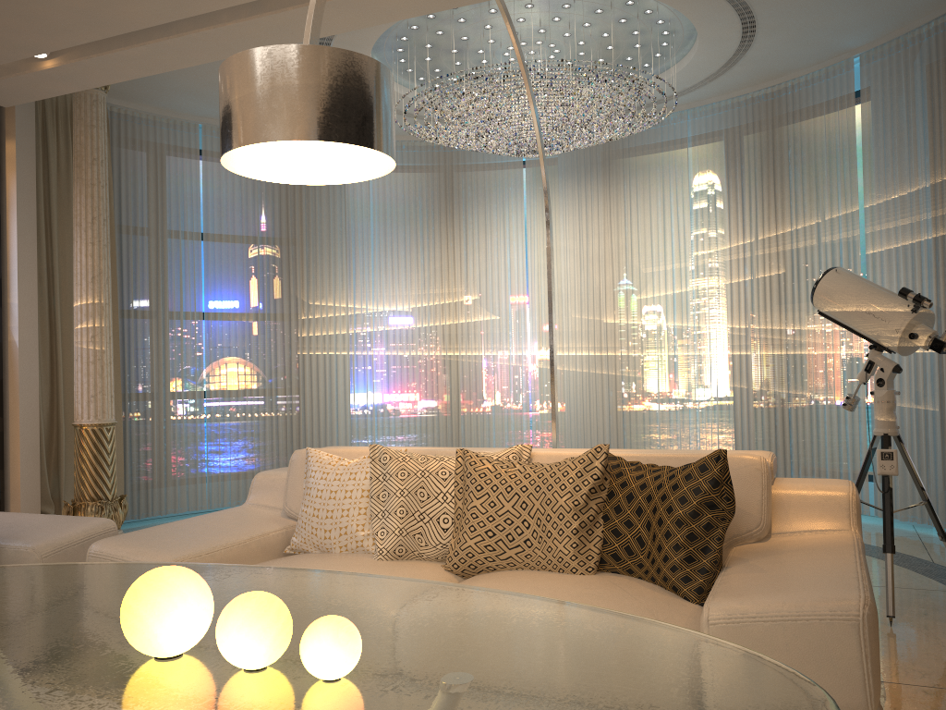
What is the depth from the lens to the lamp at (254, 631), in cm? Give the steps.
Edges: (254, 590), (254, 670)
Real size across the view: about 12.4 cm
Apparent size = 670 - 590 = 80 px
Focal length: about 820 px
Depth = focal length * real size / apparent size = 820 * 12.4 / 80 = 127.1 cm
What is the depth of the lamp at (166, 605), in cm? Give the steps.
Edges: (120, 610), (214, 610)
Real size across the view: about 15.4 cm
Apparent size = 214 - 120 = 94 px
Depth = focal length * real size / apparent size = 820 * 15.4 / 94 = 134.3 cm
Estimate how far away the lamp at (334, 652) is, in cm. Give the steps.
Edges: (330, 614), (330, 681)
Real size across the view: about 9.8 cm
Apparent size = 681 - 614 = 67 px
Depth = focal length * real size / apparent size = 820 * 9.8 / 67 = 119.9 cm
